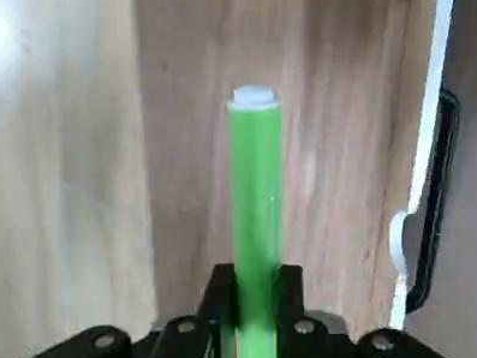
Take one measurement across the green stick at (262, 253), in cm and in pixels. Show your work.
Physical size ≈ 1.4 cm
Edge pixels: (234, 253), (279, 253)
Apparent size = 279 - 234 = 45 px
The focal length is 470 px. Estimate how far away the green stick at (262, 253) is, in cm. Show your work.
Depth = focal length × physical size / apparent size = 470 × 1.4 / 45 = 14.6 cm
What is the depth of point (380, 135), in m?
0.313
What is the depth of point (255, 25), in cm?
29.3
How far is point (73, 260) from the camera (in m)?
0.215
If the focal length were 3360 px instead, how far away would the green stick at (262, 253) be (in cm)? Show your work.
Depth = focal length × physical size / apparent size = 3360 × 1.4 / 45 = 104.5 cm
